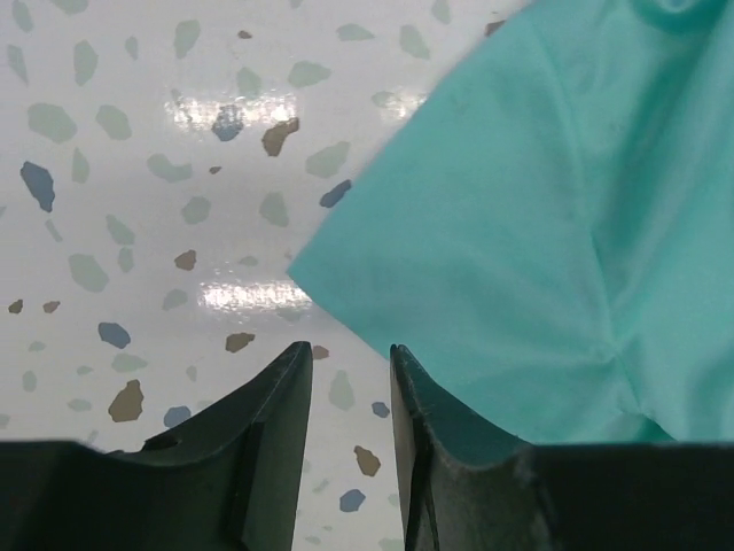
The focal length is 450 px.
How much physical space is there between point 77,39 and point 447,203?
16.7cm

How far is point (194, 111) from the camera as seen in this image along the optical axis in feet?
0.613

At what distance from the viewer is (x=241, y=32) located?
0.179m

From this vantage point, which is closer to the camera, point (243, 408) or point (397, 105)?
point (243, 408)

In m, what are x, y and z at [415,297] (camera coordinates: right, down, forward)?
(0.019, 0.009, 0.208)

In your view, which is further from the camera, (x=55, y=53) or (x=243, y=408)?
(x=55, y=53)

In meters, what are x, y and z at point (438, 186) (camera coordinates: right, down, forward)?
(0.028, -0.040, 0.195)

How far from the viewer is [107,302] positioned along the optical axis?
0.208m

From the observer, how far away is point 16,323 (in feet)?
0.690

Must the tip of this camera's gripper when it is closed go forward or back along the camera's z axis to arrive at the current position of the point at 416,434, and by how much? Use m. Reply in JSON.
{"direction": "back", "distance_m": 0.070}

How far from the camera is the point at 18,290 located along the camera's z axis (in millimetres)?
206

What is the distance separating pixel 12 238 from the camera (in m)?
0.200

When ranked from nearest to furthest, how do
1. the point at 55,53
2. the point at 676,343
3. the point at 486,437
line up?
the point at 486,437
the point at 55,53
the point at 676,343

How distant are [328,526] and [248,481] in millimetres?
197

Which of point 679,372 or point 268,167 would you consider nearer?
point 268,167

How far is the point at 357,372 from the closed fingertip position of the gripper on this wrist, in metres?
0.072

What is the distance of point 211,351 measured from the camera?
0.214 metres

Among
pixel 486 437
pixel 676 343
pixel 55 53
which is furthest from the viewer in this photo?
pixel 676 343

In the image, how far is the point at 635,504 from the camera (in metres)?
0.031

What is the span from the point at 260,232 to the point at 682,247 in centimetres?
19.1

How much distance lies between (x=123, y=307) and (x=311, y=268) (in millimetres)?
91

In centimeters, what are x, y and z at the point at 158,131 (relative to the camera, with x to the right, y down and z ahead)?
(-9.2, -6.3, 18.9)

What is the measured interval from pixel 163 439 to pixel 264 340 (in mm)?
140

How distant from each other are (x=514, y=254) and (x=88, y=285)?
0.646 ft

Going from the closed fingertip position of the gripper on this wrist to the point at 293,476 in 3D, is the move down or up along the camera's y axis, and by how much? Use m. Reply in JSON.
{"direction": "down", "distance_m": 0.025}

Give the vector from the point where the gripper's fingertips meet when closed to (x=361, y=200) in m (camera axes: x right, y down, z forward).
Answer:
(0.003, -0.059, 0.048)

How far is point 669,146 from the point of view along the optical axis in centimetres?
18.2
